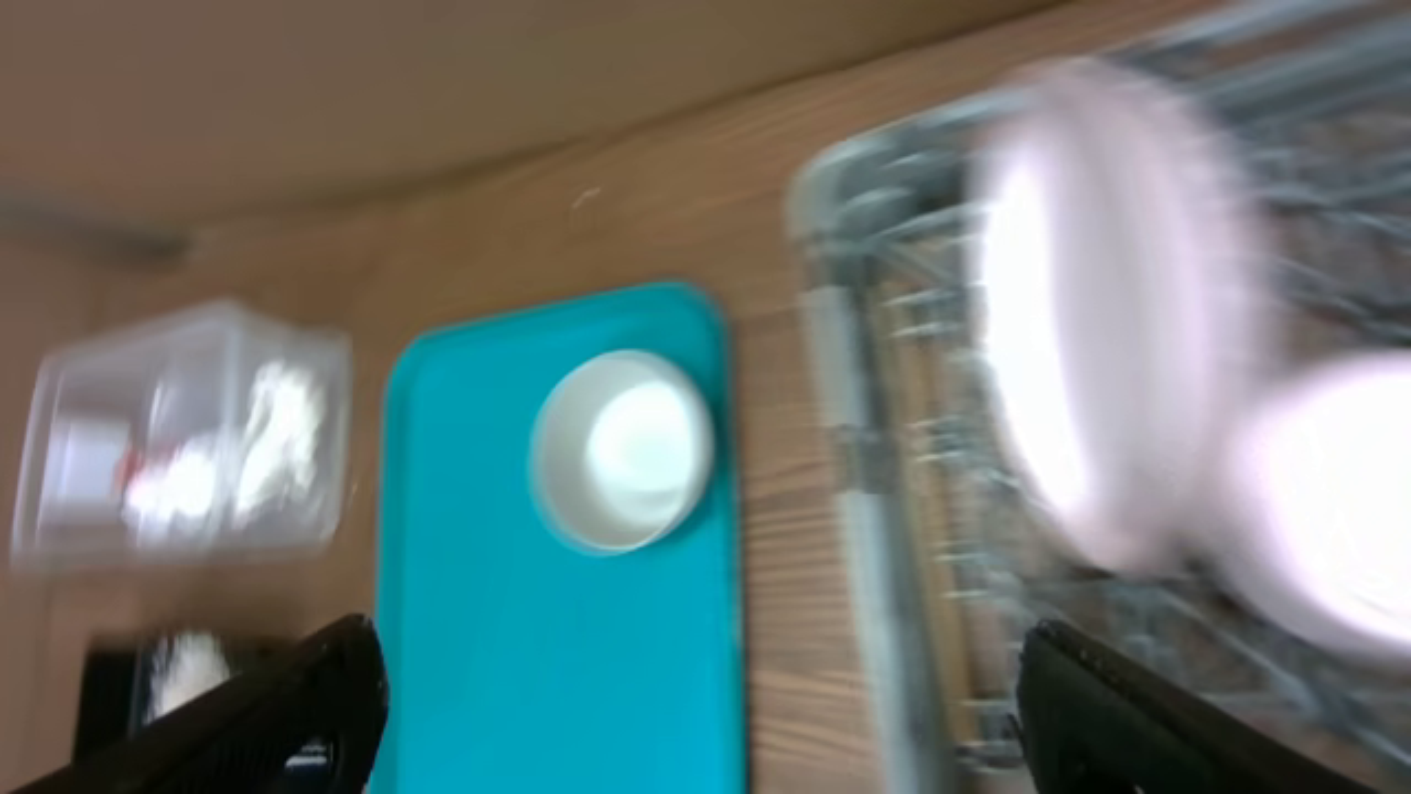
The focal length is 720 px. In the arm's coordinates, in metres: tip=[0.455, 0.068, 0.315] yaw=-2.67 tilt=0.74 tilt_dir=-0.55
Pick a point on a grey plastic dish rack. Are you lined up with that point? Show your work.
Grey plastic dish rack: pixel (1295, 69)
Spot straight below the gripper: (958, 563)
Error right in the image ≈ 0.154 m
Error up in the image ≈ 0.212 m
Image right, in the arm's axes = (cos(yaw), sin(yaw)) = (cos(-2.67), sin(-2.67)) = (-0.891, -0.454)
Image up, in the arm's axes = (-sin(yaw), cos(yaw)) = (0.454, -0.891)
Move = error right · image right + error up · image up = 0.154 · (-0.891, -0.454) + 0.212 · (0.454, -0.891) = (-0.041, -0.259) m
New position = tip + move = (0.455, 0.068) + (-0.041, -0.259) = (0.414, -0.191) m
Distance to move = √((-0.041)² + (-0.259)²) = 0.262 m
Lined up (within 0.02 m)? 0.262 ≥ 0.02, so no
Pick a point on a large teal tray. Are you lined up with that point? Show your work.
Large teal tray: pixel (561, 649)
Spot straight below the gripper: (958, 563)
Error right in the image ≈ -0.261 m
Error up in the image ≈ -0.065 m
Image right, in the arm's axes = (cos(yaw), sin(yaw)) = (cos(-2.67), sin(-2.67)) = (-0.891, -0.454)
Image up, in the arm's axes = (-sin(yaw), cos(yaw)) = (0.454, -0.891)
Move = error right · image right + error up · image up = -0.261 · (-0.891, -0.454) + (-0.065) · (0.454, -0.891) = (0.203, 0.176) m
New position = tip + move = (0.455, 0.068) + (0.203, 0.176) = (0.658, 0.244) m
Distance to move = √(0.203² + 0.176²) = 0.269 m
Lined up (within 0.02 m)? 0.269 ≥ 0.02, so no
